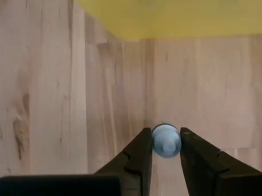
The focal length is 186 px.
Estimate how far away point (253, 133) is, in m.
0.145
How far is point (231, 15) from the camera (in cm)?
10.9
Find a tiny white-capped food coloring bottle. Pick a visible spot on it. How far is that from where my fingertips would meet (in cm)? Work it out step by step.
Where the fingertips would meet: at (167, 135), depth ~ 10.9 cm
Tiny white-capped food coloring bottle: at (165, 140), depth ~ 9.7 cm
Ahead = object depth - fingertip depth = 9.7 - 10.9 = -1.2 cm
Right of the fingertips ~ -0.2 cm
Down from the fingertips ~ 0.0 cm
Straight-line distance = sqrt(ahead**2 + right**2 + down**2) = sqrt((-1.2)**2 + (-0.2)**2 + 0.0**2) = 1.2 cm
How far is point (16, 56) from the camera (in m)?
0.147
